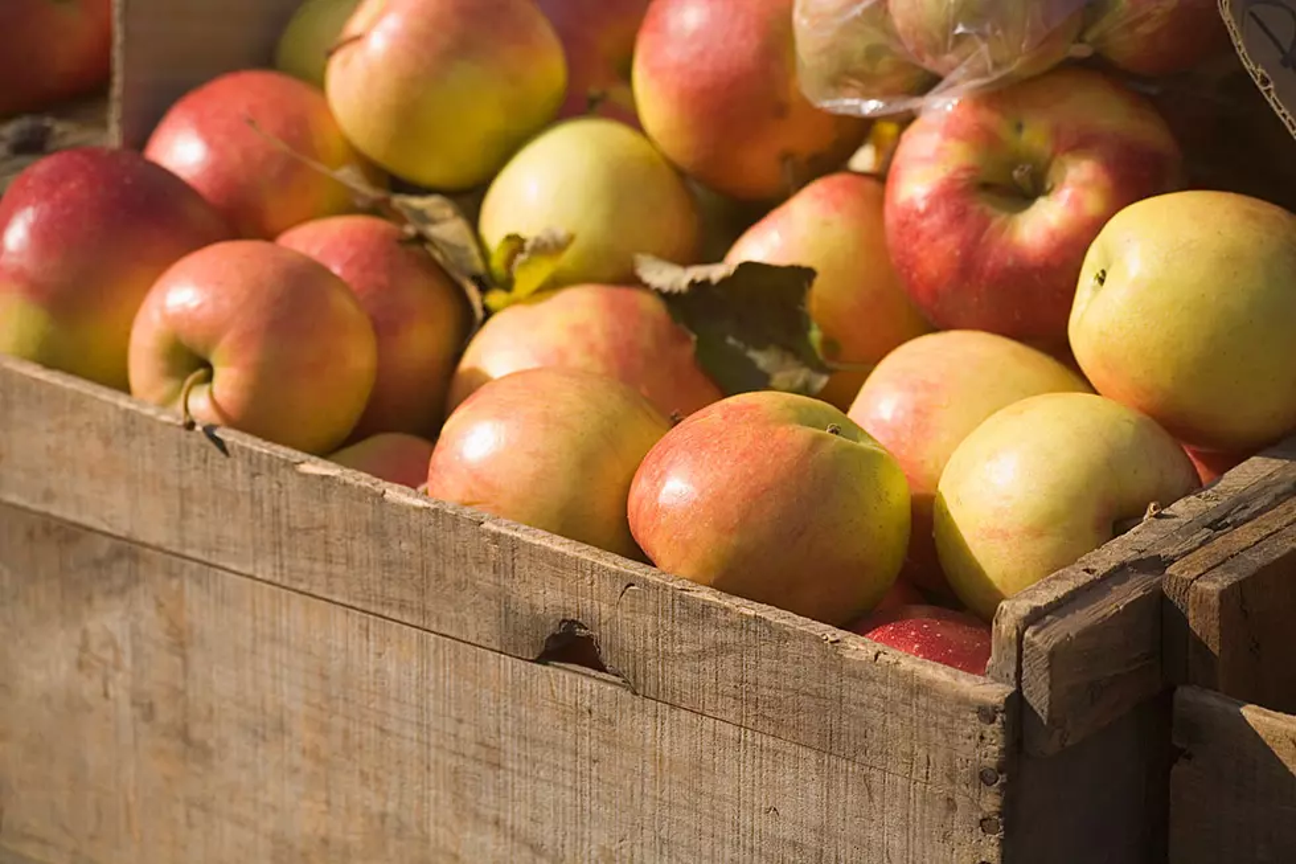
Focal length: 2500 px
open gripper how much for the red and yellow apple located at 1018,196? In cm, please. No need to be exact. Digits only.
8
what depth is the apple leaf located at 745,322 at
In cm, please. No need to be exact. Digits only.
67
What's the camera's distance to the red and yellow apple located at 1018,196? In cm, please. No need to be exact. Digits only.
64
